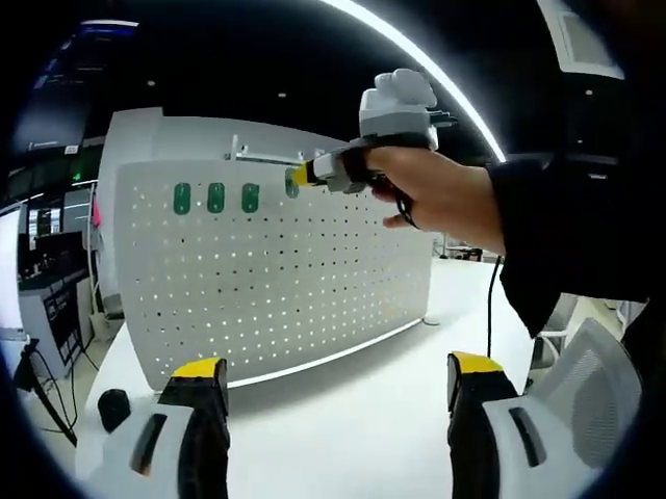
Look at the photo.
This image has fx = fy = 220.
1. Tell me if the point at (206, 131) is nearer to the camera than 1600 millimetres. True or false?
False.
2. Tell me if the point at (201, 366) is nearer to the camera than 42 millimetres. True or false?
False.
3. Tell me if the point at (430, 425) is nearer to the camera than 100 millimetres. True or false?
False.
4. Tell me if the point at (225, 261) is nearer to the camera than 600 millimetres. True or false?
True.
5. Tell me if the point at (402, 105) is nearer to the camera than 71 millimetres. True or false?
False.
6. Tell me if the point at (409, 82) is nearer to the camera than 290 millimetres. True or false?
True.
